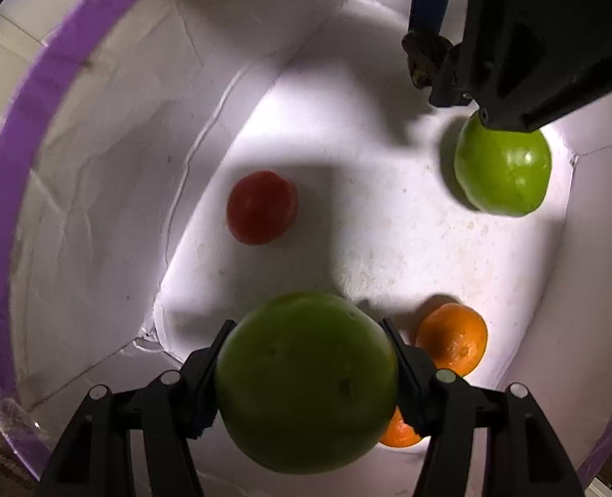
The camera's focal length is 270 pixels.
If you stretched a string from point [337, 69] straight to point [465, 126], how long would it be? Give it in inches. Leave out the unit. 3.1
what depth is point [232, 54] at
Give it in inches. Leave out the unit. 3.6
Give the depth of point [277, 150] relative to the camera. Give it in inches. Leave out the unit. 5.3
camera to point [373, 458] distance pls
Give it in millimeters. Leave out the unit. 128
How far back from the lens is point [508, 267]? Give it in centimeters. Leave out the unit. 13.9
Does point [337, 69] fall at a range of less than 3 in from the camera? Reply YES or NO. NO
